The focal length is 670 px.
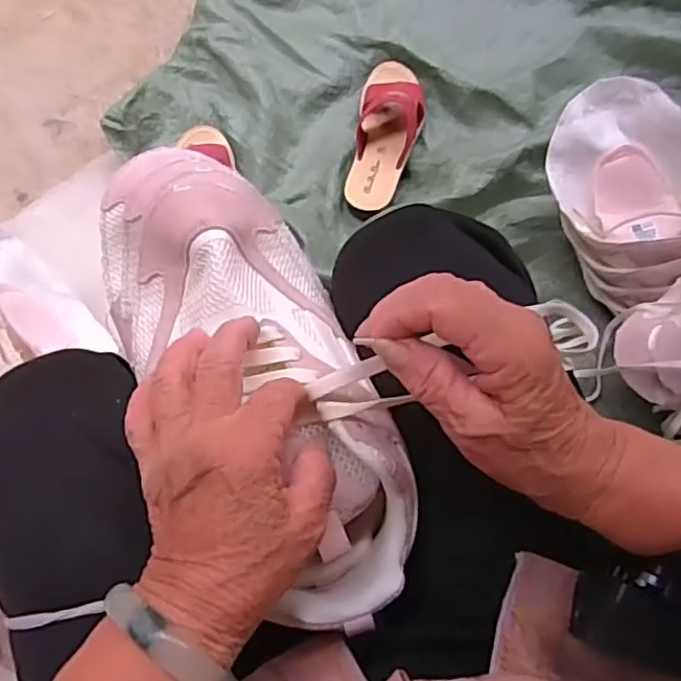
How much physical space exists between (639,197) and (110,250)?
1.976 feet

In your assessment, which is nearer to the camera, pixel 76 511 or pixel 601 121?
pixel 76 511

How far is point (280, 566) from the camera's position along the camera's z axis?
274 mm

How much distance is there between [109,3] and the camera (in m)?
0.985

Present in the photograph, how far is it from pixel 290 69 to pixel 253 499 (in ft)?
2.526

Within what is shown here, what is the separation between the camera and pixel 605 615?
0.283m

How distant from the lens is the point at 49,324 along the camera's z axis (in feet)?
2.505

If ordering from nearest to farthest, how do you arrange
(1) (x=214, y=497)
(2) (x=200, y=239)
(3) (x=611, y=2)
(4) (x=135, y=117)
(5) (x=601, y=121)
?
1. (1) (x=214, y=497)
2. (2) (x=200, y=239)
3. (5) (x=601, y=121)
4. (4) (x=135, y=117)
5. (3) (x=611, y=2)

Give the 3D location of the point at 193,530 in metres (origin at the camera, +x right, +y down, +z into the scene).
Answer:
(-0.060, 0.078, 0.274)

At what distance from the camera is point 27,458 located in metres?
0.370

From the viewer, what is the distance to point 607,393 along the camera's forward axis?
2.659ft

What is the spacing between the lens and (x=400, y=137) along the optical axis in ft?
2.937

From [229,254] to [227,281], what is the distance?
1.6cm

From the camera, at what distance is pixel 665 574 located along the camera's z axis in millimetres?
286

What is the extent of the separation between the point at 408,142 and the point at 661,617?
27.46 inches

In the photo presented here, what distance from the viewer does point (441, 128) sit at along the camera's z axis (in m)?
0.933

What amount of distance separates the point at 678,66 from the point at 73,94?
2.742ft

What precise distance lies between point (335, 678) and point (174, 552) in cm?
12.3

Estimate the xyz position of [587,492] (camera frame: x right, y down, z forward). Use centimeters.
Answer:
(10.3, 6.3, 27.9)

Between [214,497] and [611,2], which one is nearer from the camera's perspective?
[214,497]

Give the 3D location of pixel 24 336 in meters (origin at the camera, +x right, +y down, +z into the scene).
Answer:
(-0.337, -0.004, 0.714)

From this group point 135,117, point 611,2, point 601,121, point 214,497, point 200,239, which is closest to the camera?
point 214,497

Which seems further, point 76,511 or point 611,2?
point 611,2
